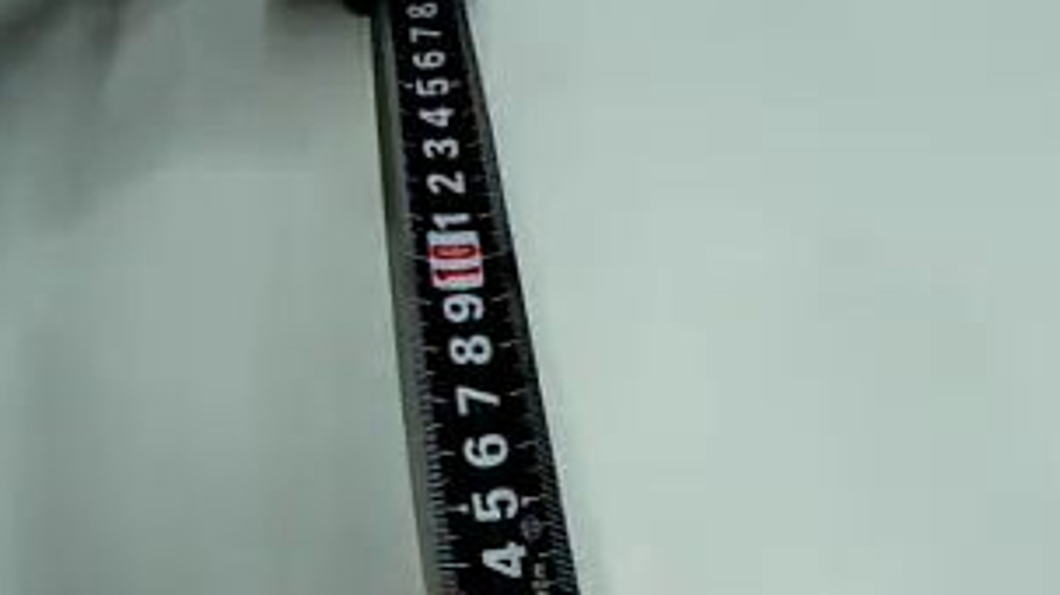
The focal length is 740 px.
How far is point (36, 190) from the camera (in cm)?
16.3
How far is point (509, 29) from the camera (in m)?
0.178
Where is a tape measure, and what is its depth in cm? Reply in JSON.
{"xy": [495, 533], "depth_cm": 11.7}
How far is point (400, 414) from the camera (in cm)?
14.5
